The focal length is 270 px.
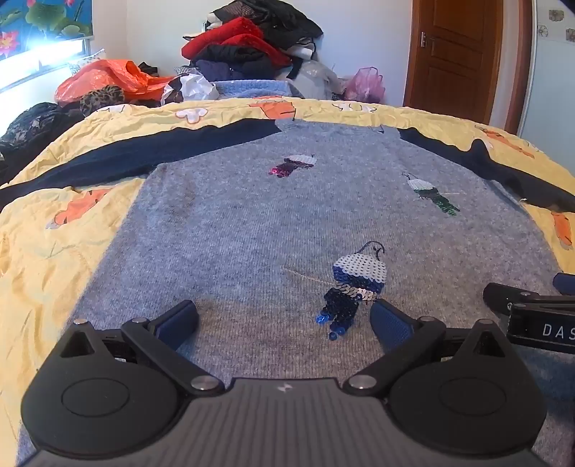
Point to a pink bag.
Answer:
(363, 84)

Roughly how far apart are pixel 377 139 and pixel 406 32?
214.5 cm

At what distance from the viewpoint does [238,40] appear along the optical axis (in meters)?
1.24

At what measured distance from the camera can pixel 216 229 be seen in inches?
7.54

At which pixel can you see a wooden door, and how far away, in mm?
(456, 54), 1520 mm

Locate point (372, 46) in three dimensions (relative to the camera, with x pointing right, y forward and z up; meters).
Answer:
(0.724, 1.711, 1.580)

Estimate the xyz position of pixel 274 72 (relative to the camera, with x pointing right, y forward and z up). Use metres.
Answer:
(-0.065, 1.425, 1.019)

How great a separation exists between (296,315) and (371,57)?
235.4cm

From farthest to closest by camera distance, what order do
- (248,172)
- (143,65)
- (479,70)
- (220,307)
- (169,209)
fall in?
(143,65), (479,70), (248,172), (169,209), (220,307)

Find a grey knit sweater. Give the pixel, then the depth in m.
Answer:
(252, 223), 0.197 m

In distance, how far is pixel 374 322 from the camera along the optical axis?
12.8 centimetres

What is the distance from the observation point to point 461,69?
1594 mm

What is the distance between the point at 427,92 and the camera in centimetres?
181.6

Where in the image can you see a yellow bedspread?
(47, 259)

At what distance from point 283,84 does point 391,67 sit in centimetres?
167.2

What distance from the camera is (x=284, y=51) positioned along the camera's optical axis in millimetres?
1470

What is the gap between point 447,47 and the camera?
1508 mm

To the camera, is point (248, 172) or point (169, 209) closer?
point (169, 209)

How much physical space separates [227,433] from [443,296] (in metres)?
0.15

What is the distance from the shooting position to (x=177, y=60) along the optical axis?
197.3cm

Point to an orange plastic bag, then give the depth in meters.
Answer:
(104,79), 0.624 meters

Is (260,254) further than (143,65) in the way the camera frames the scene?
No
